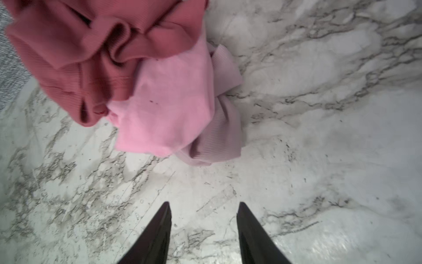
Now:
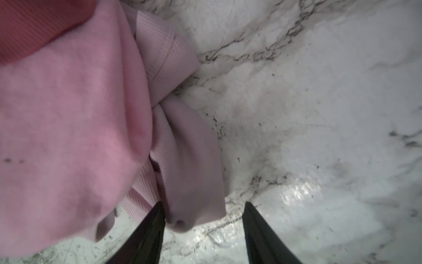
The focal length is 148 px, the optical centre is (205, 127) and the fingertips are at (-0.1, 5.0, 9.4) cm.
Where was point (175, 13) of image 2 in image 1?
[264, 67]
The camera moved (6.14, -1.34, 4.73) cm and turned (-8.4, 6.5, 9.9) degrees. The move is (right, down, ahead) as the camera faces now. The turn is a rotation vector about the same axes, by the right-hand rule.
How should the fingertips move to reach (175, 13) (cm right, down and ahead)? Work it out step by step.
In image 1: (264, 67)
Lens distortion: small
Without the rotation = (264, 67) rotated by (8.4, -6.5, -9.9) degrees = (236, 34)
Shift in x = 236 - 175 = 61 px
Pixels from centre = 236 - 205 = 31 px
Depth = (focal length * move right - pixels from centre * move ahead) / shift = (148 * 6.14 - 31 * 4.73) / 61 = (908.72 - 146.63) / 61 = 762.09 / 61 = 12.5 cm
Right of the camera ~ -2.5 cm
Down from the camera ~ -9.0 cm
Offset = (right, down, depth) - fingertips = (-2.5, -9.0, 12.5) - (-0.1, 5.0, 9.4) = (-2.4, -14.0, 3.1) cm
Would closing now pinch that exact spot? no
